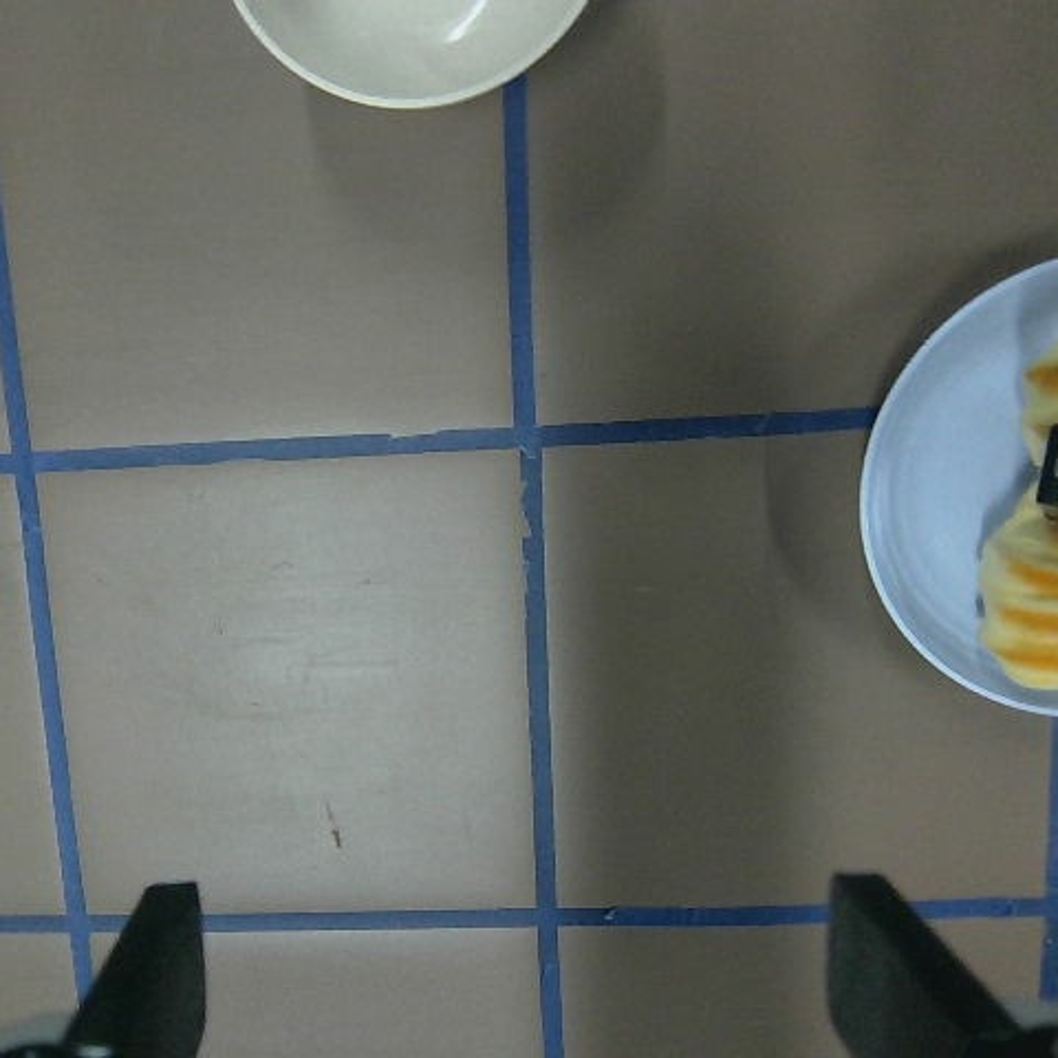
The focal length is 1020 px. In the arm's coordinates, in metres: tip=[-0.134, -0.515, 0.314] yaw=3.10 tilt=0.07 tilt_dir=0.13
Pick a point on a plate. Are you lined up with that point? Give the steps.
Plate: at (944, 479)
Spot straight below the gripper: (508, 569)
Error right in the picture ≈ 0.194 m
Error up in the picture ≈ 0.039 m
Picture right, in the arm's axes = (cos(yaw), sin(yaw)) = (cos(3.10), sin(3.10)) = (-0.999, 0.042)
Picture up, in the arm's axes = (-sin(yaw), cos(yaw)) = (-0.042, -0.999)
Move = error right × picture right + error up × picture up = 0.194 × (-0.999, 0.042) + 0.039 × (-0.042, -0.999) = (-0.195, -0.031) m
Goal = tip + move = (-0.134, -0.515) + (-0.195, -0.031) = (-0.329, -0.546) m
Length of the move = √((-0.195)² + (-0.031)²) = 0.197 m
Lined up (within 0.02 m)? 0.197 ≥ 0.02, so no
